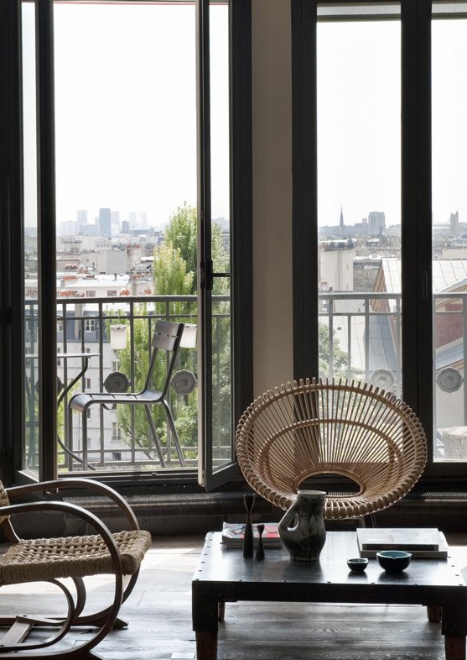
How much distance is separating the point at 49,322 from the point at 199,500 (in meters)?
1.17

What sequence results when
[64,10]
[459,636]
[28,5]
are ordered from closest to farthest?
[459,636] < [28,5] < [64,10]

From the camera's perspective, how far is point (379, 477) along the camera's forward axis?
4150 millimetres

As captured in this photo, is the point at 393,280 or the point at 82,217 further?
the point at 82,217

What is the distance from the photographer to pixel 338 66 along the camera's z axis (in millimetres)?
4689

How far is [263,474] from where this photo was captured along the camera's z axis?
13.6 feet

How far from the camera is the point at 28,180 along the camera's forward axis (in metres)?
4.42

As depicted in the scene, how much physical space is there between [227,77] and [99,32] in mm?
2555

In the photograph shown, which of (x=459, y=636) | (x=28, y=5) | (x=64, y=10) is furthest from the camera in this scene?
(x=64, y=10)

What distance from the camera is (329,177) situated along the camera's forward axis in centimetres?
474

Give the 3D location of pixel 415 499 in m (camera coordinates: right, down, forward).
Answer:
(0.91, 0.84, 4.58)

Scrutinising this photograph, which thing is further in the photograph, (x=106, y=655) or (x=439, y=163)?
(x=439, y=163)

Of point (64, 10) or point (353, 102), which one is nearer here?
point (353, 102)

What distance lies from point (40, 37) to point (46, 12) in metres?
0.12

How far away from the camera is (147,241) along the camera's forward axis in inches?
277

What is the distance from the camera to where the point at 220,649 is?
125 inches

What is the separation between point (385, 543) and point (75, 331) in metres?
3.73

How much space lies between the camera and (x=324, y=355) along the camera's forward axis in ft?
15.7

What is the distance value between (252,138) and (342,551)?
229 centimetres

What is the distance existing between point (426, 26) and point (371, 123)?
0.54 m

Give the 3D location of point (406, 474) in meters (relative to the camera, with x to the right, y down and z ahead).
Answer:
(0.74, 0.62, 3.91)

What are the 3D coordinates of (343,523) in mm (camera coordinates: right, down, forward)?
(549, 966, 4582)

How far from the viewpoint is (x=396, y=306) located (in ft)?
15.6
